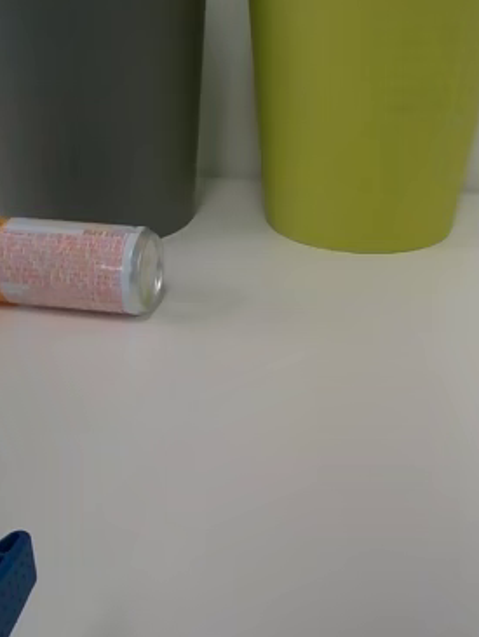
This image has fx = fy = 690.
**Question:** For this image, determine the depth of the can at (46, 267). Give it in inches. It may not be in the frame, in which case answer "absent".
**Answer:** 15.9 inches

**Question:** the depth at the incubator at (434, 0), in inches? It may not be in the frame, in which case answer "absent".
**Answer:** absent

